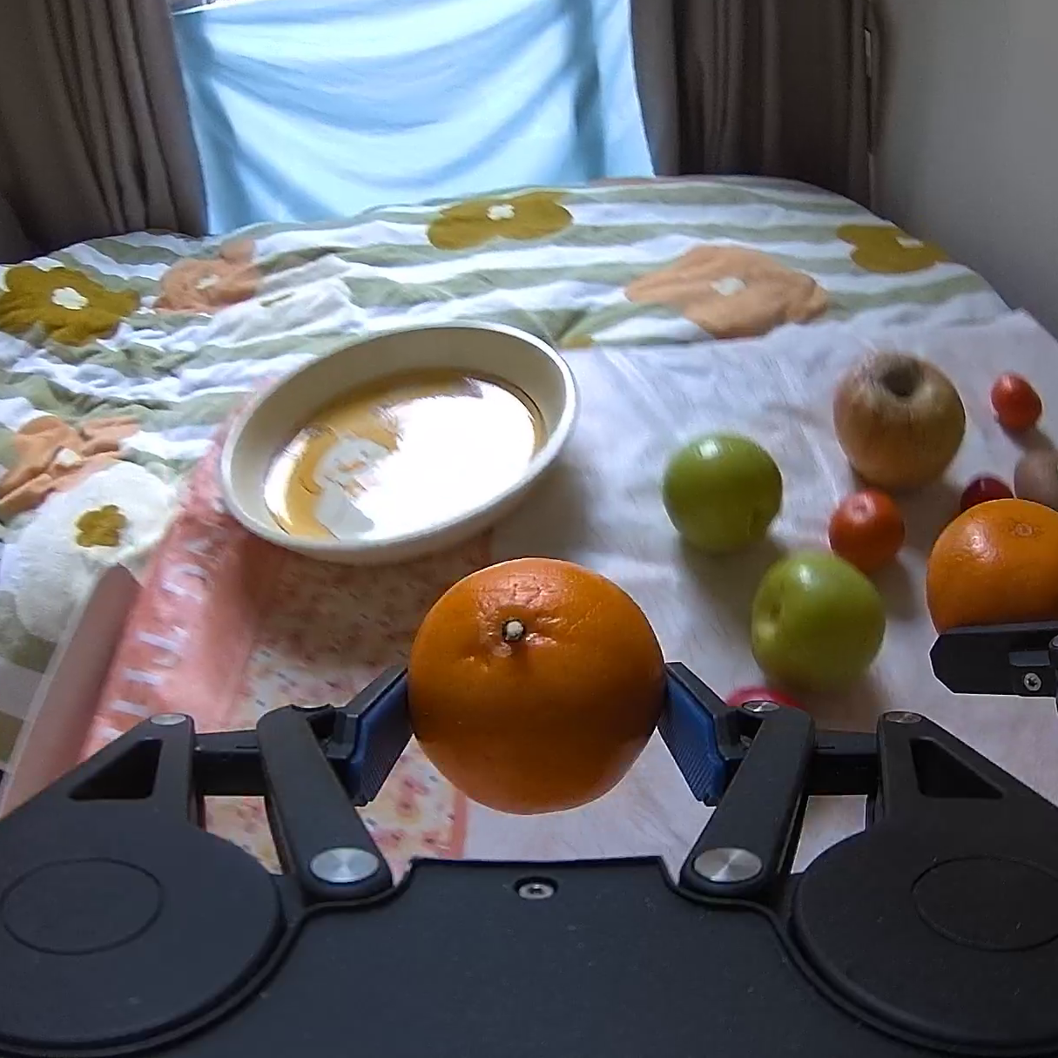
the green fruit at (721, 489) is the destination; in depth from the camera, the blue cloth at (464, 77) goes closer
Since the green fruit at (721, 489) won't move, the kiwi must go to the left in the image to meet it.
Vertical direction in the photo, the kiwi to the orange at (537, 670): down.
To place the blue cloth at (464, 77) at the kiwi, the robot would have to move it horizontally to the right in the image.
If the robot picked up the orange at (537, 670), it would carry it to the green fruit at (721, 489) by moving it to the right in the frame.
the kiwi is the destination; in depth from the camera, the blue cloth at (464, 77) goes closer
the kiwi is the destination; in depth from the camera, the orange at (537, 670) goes farther
